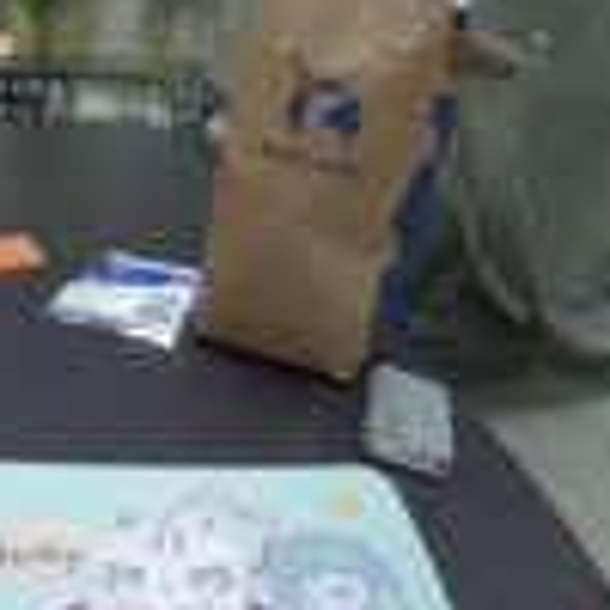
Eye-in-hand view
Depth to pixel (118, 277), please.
I'd estimate 18.1 in.

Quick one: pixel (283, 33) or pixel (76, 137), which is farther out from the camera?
Pixel (76, 137) lies farther out.

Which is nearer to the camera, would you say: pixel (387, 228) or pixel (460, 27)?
Should be pixel (460, 27).

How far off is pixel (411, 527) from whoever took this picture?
Roughly 11.2 in from the viewpoint.

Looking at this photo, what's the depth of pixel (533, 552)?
The depth is 11.7 in.

